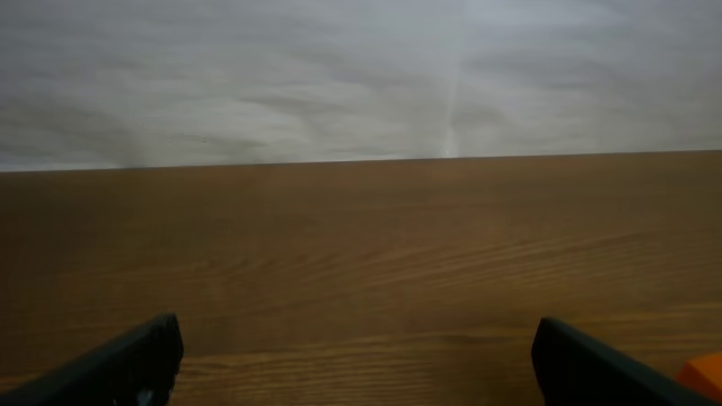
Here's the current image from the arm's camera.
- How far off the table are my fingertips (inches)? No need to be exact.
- The fingertips are 7 in off the table.
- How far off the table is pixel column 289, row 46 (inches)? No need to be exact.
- Measured up from the table, pixel column 289, row 46 is at 7 in.
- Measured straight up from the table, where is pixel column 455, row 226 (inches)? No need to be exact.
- Pixel column 455, row 226 is 0 in above the table.
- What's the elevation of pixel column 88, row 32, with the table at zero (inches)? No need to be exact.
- Relative to the table, the height of pixel column 88, row 32 is 8 in.
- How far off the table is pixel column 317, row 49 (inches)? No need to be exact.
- Pixel column 317, row 49 is 7 in above the table.
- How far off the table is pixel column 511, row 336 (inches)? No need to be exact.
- Pixel column 511, row 336 is 0 in above the table.
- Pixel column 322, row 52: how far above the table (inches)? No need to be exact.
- Pixel column 322, row 52 is 7 in above the table.
